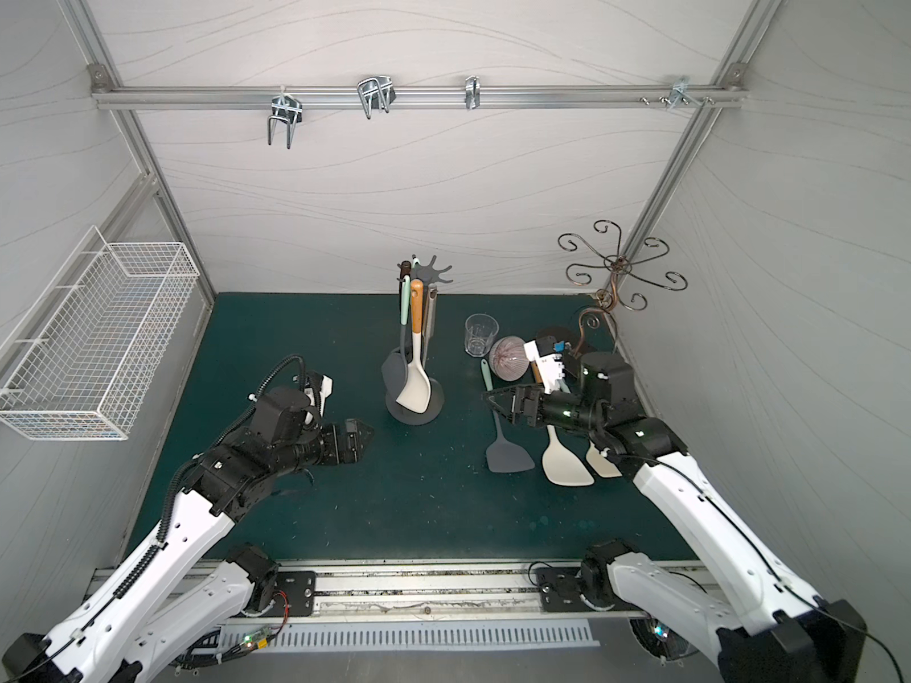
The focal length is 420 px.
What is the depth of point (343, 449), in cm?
64.3
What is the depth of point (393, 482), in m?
0.890
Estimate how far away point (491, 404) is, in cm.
70.0
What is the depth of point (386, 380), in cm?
93.6
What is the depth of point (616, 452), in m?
0.543
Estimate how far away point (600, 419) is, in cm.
61.0
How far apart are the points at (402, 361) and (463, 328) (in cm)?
26.6
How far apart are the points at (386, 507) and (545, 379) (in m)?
0.424
